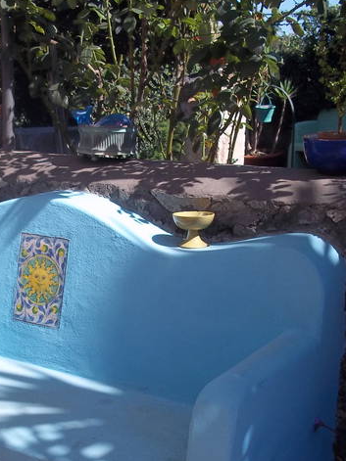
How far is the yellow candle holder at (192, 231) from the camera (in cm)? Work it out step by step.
Edge pixels: (172, 217), (214, 217)
Physical size ≈ 13.3 cm
Size in pixels = 214 − 172 = 42 px
Focal length ≈ 800 px
Depth = focal length × physical size / size in pixels = 800 × 13.3 / 42 = 253.3 cm
